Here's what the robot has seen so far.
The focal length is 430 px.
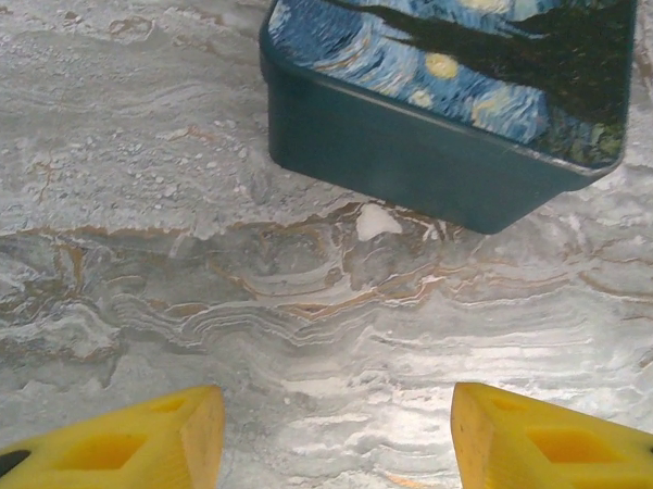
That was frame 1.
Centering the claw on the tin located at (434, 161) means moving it 3.8 cm to the right and 3.1 cm up.
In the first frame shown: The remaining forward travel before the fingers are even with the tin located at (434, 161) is 8.9 cm.
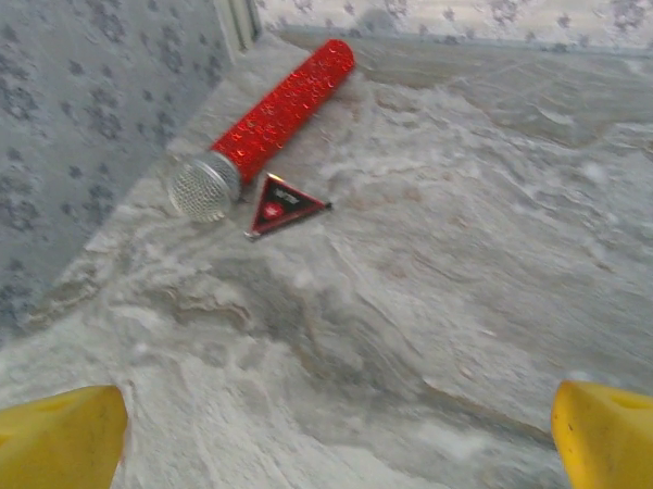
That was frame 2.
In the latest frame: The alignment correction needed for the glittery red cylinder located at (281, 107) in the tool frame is 4.2 cm to the left and 2.0 cm up.
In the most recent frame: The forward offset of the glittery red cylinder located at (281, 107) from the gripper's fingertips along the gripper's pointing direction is 30.7 cm.
